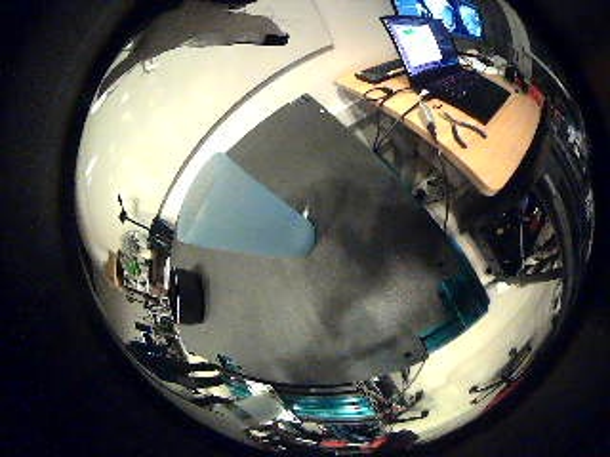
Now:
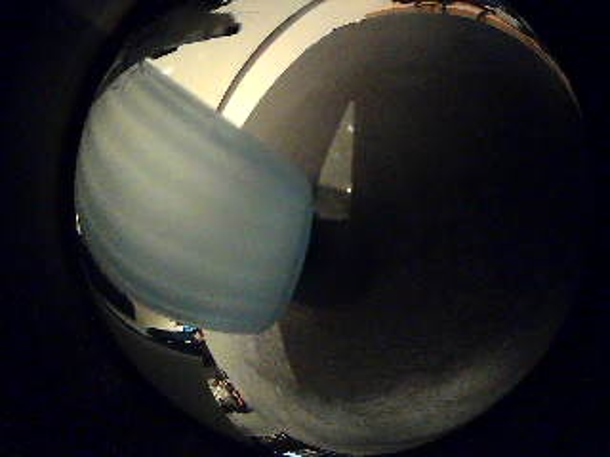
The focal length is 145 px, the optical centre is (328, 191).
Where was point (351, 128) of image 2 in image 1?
[306, 211]
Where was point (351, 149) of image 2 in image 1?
[306, 218]
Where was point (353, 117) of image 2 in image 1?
[307, 207]
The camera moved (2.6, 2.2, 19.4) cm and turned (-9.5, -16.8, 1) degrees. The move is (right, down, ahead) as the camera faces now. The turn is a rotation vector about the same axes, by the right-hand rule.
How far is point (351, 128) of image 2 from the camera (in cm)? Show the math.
Same point in image 1: (306, 211)
Lens distortion: small
With the camera's turn undone = (306, 211) rotated by (9.5, 16.8, -1) degrees = (349, 187)
Shift in y = 187 - 128 = 59 px
Pixels from centre = 187 - 191 = -4 px
Depth = (focal length · move down - pixels from centre · move ahead) / shift = (145 · 2.2 - (-4) · 19.4) / 59 = (319 - (-77.6)) / 59 = 396.6 / 59 = 6.7 cm
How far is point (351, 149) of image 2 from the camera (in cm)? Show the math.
Same point in image 1: (306, 218)
Lens distortion: small
With the camera's turn undone = (306, 218) rotated by (9.5, 16.8, -1) degrees = (349, 193)
Shift in y = 193 - 149 = 44 px
Pixels from centre = 193 - 191 = 2 px
Depth = (focal length · move down - pixels from centre · move ahead) / shift = (145 · 2.2 - 2 · 19.4) / 44 = (319 - 38.8) / 44 = 280.2 / 44 = 6.4 cm
